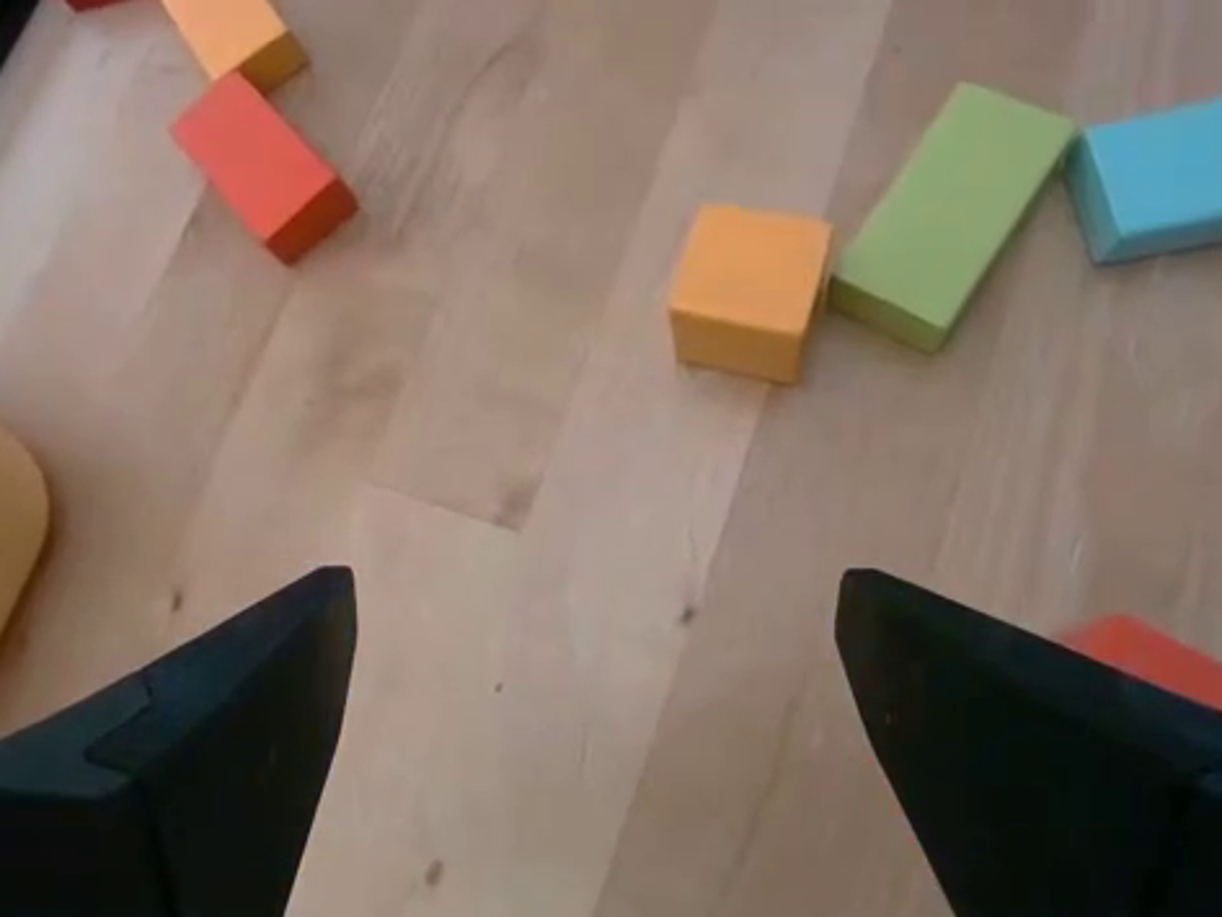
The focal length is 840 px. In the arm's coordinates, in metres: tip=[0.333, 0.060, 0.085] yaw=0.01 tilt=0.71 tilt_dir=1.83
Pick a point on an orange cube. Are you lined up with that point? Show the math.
Orange cube: pixel (750, 293)
Going straight down, the gripper lands at: (642, 680)
Offset right in the picture ≈ 0.030 m
Offset up in the picture ≈ 0.080 m
Picture right, in the arm's axes = (cos(yaw), sin(yaw)) = (cos(0.01), sin(0.01)) = (1.000, 0.010)
Picture up, in the arm's axes = (-sin(yaw), cos(yaw)) = (-0.010, 1.000)
Move = offset right · picture right + offset up · picture up = 0.030 · (1.000, 0.010) + 0.080 · (-0.010, 1.000) = (0.029, 0.080) m
New position = tip + move = (0.333, 0.060) + (0.029, 0.080) = (0.362, 0.140) m
Length of the move = √(0.029² + 0.080²) = 0.085 m
Lined up (within 0.02 m)? 0.085 ≥ 0.02, so no
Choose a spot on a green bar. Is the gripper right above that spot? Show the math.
Green bar: pixel (954, 213)
Going straight down, the gripper lands at: (642, 680)
Offset right in the picture ≈ 0.078 m
Offset up in the picture ≈ 0.101 m
Picture right, in the arm's axes = (cos(yaw), sin(yaw)) = (cos(0.01), sin(0.01)) = (1.000, 0.010)
Picture up, in the arm's axes = (-sin(yaw), cos(yaw)) = (-0.010, 1.000)
Move = offset right · picture right + offset up · picture up = 0.078 · (1.000, 0.010) + 0.101 · (-0.010, 1.000) = (0.077, 0.102) m
New position = tip + move = (0.333, 0.060) + (0.077, 0.102) = (0.410, 0.162) m
Length of the move = √(0.077² + 0.102²) = 0.128 m
Lined up (within 0.02 m)? 0.128 ≥ 0.02, so no
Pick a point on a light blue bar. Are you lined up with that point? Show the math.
Light blue bar: pixel (1210, 169)
Going straight down, the gripper lands at: (642, 680)
Offset right in the picture ≈ 0.130 m
Offset up in the picture ≈ 0.104 m
Picture right, in the arm's axes = (cos(yaw), sin(yaw)) = (cos(0.01), sin(0.01)) = (1.000, 0.010)
Picture up, in the arm's axes = (-sin(yaw), cos(yaw)) = (-0.010, 1.000)
Move = offset right · picture right + offset up · picture up = 0.130 · (1.000, 0.010) + 0.104 · (-0.010, 1.000) = (0.129, 0.105) m
New position = tip + move = (0.333, 0.060) + (0.129, 0.105) = (0.462, 0.165) m
Length of the move = √(0.129² + 0.105²) = 0.166 m
Lined up (within 0.02 m)? 0.166 ≥ 0.02, so no
